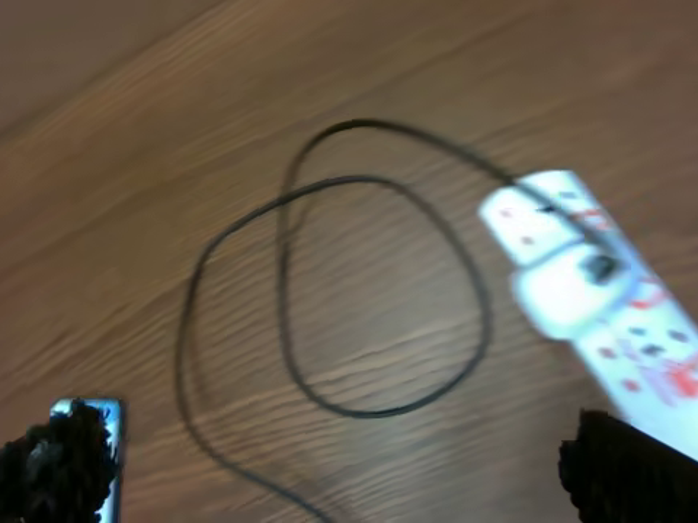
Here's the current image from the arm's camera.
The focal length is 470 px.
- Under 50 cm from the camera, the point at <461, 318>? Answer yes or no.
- yes
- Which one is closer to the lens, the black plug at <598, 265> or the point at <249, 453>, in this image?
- the black plug at <598, 265>
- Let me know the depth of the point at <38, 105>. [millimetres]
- ~523 mm
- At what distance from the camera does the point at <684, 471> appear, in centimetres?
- ~6.7 cm
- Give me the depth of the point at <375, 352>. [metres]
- ~0.365 m
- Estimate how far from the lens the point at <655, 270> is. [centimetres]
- ~31.8 cm
